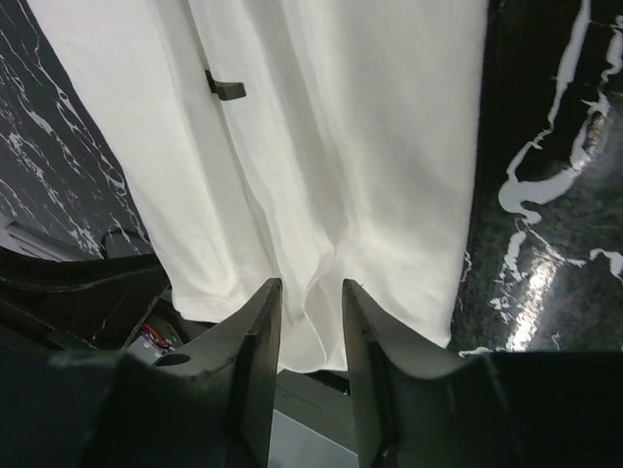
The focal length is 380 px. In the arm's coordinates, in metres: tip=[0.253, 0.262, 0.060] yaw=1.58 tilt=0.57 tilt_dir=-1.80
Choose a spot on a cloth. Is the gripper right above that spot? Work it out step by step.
Cloth: pixel (325, 177)
Spot straight below the gripper: (361, 225)
Gap right in the image ~ -0.021 m
Gap up in the image ~ 0.018 m
Image right, in the arm's axes = (cos(yaw), sin(yaw)) = (cos(1.58), sin(1.58)) = (-0.009, 1.000)
Image up, in the arm's axes = (-sin(yaw), cos(yaw)) = (-1.000, -0.009)
Move = gap right * image right + gap up * image up = -0.021 * (-0.009, 1.000) + 0.018 * (-1.000, -0.009) = (-0.018, -0.021) m
Target = tip + move = (0.253, 0.262) + (-0.018, -0.021) = (0.235, 0.241) m
Length of the move = sqrt((-0.018)**2 + (-0.021)**2) = 0.028 m
Lined up (within 0.02 m)? 0.028 >= 0.02, so no
